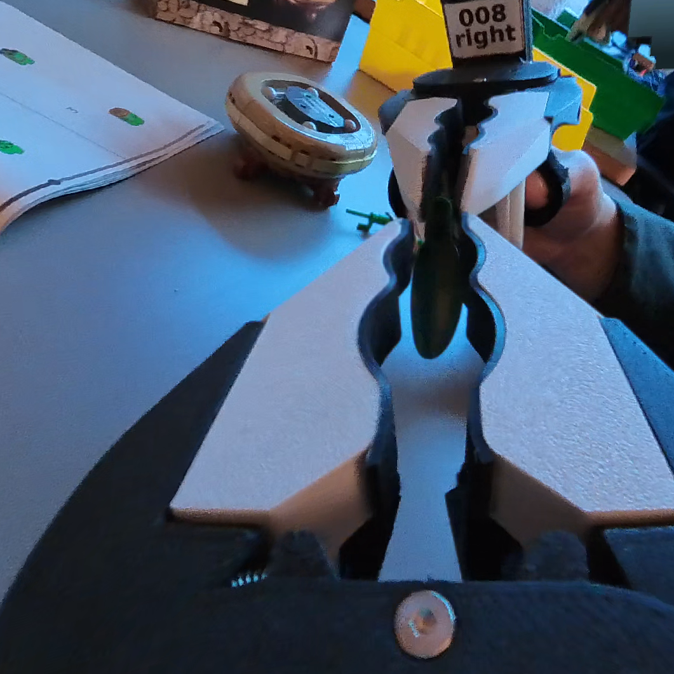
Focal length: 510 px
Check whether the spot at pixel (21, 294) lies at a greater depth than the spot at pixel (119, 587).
yes
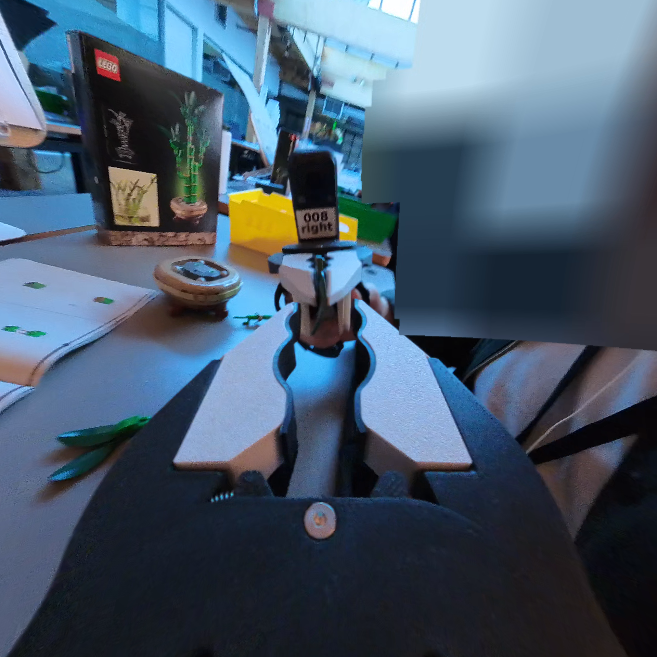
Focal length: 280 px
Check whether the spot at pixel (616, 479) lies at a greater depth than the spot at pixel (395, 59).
no
